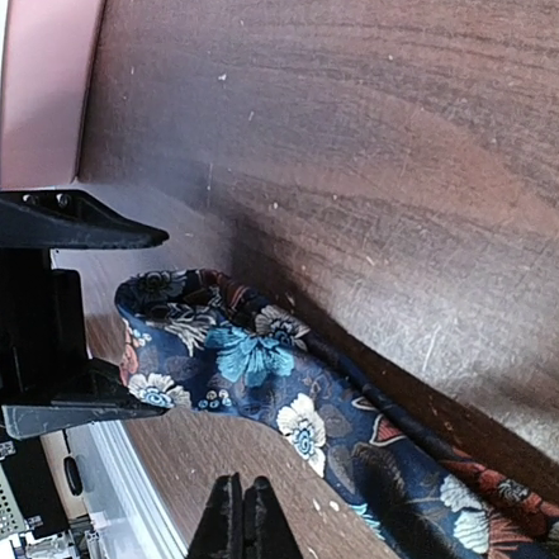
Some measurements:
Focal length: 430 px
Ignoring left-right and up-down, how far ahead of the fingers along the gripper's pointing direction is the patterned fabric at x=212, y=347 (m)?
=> 0.041 metres
